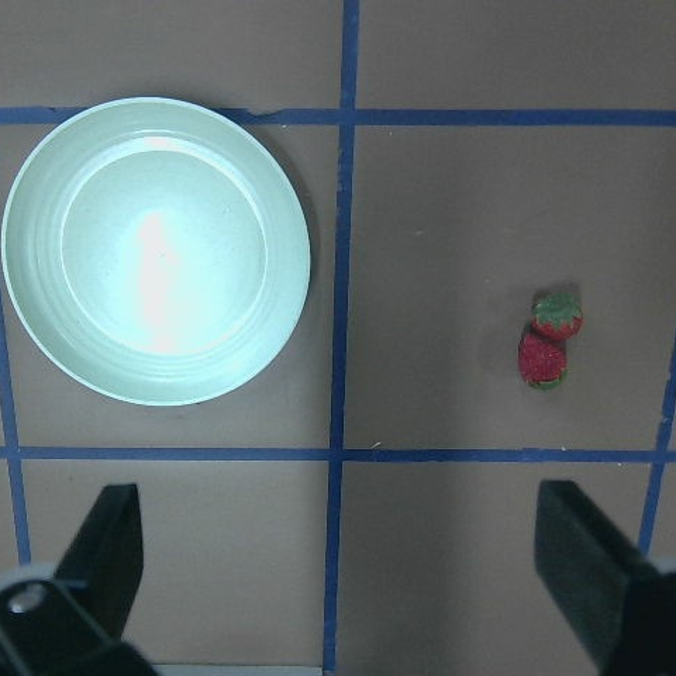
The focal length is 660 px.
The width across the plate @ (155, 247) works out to 0.196 metres.
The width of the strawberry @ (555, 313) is 0.031 metres.
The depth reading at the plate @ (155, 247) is 0.439 metres.
